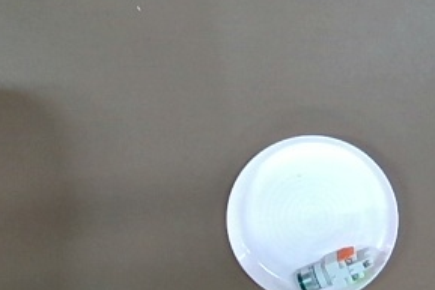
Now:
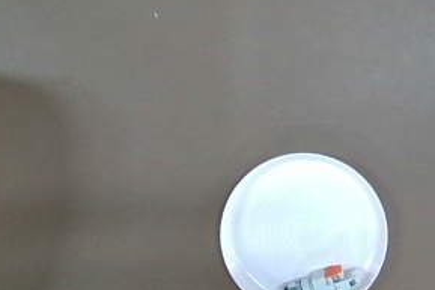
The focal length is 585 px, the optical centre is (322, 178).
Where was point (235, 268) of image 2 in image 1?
[245, 259]
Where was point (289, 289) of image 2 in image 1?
[302, 275]
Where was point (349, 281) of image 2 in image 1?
[363, 262]
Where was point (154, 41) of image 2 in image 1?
[139, 35]
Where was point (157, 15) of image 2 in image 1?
[140, 8]
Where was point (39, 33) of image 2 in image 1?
[22, 38]
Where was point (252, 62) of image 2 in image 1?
[242, 47]
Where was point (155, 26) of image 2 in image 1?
[139, 19]
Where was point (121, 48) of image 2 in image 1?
[106, 46]
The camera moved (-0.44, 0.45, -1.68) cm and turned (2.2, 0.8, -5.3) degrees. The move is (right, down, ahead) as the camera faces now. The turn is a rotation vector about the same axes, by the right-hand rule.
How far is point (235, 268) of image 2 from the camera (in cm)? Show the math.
Match in image 1: (245, 259)
Lens distortion: small
With the camera's turn undone = (245, 259) rotated by (-2.2, -0.8, 5.3) degrees = (228, 274)
Disparity in x = 228 - 235 = -7 px, too small to triangulate
Depth by eye ≈ 65.0 cm
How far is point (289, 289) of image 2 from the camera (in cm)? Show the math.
Match in image 1: (302, 275)
Lens distortion: small
With the camera's turn undone = (302, 275) rotated by (-2.2, -0.8, 5.3) degrees = (284, 296)
Disparity in y = 296 - 289 = 7 px, too small to triangulate
Depth by eye ≈ 64.5 cm
